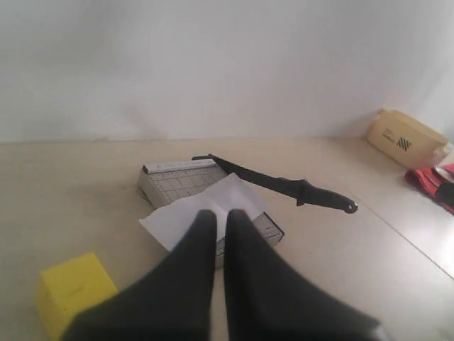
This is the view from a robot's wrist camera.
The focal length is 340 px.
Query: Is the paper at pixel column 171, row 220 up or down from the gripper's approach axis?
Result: To aim directly at the paper at pixel column 171, row 220, the end effector must shift, in its own frame, down.
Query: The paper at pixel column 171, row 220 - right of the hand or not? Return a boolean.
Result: false
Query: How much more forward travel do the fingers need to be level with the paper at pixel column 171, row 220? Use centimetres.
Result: For the fingertips to be even with the paper at pixel column 171, row 220, the arm must advance 36.7 cm.
